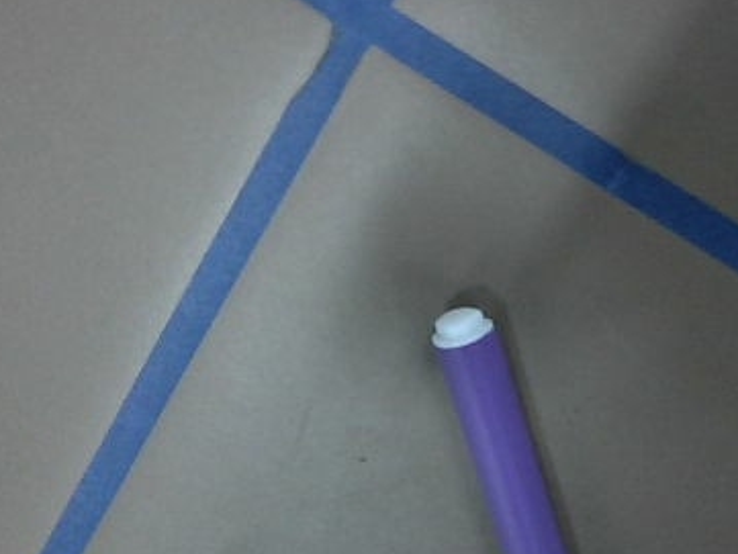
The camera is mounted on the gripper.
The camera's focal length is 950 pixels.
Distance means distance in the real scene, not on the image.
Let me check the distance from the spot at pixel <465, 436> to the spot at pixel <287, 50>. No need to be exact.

approx 10 centimeters

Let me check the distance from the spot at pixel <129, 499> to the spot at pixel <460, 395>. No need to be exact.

approx 10 centimeters

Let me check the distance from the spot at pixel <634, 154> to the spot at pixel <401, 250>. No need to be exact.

approx 6 centimeters

